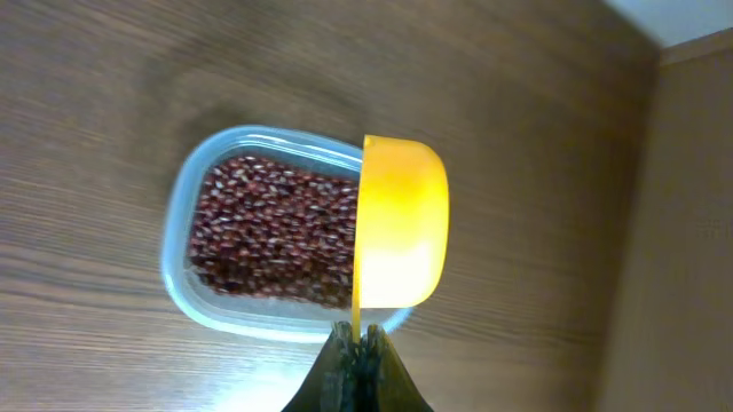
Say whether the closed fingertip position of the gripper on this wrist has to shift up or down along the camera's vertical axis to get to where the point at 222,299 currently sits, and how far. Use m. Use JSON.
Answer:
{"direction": "down", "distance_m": 0.020}

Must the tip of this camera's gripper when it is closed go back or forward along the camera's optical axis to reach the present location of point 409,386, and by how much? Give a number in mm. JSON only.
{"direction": "back", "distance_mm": 32}

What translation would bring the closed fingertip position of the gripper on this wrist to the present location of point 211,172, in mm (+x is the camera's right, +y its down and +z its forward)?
(-88, -54, 120)

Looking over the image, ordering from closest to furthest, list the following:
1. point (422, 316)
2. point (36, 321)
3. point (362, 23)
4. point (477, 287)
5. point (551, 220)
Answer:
point (36, 321), point (362, 23), point (422, 316), point (477, 287), point (551, 220)

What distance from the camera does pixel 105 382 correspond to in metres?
0.241

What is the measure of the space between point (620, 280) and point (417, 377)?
320 mm

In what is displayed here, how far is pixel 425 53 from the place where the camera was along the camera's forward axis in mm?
338

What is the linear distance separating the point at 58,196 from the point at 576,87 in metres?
0.500

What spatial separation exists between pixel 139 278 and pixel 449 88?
30.0 centimetres

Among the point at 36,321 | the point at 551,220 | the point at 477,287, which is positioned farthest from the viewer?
the point at 551,220

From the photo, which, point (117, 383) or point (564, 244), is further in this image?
point (564, 244)

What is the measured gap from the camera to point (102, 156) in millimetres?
235

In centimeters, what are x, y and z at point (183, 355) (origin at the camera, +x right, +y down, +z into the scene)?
(-12.7, 10.6, 26.1)

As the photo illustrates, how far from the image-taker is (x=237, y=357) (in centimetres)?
27.7

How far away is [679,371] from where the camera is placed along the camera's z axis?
1.377 feet

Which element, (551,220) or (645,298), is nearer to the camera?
(551,220)

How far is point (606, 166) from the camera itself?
0.461m

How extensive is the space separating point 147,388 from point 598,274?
491 millimetres

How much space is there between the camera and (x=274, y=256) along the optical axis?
0.248 metres

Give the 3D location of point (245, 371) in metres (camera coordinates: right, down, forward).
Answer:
(-0.089, 0.126, 0.280)

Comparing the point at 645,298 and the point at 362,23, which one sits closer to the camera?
the point at 362,23

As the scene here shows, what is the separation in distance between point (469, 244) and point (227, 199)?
0.239 metres

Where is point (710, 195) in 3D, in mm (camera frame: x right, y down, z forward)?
(411, -12, 436)

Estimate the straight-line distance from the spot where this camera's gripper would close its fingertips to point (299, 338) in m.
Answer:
0.145

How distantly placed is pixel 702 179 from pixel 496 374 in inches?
13.66

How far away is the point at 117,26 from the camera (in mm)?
236

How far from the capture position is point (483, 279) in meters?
0.378
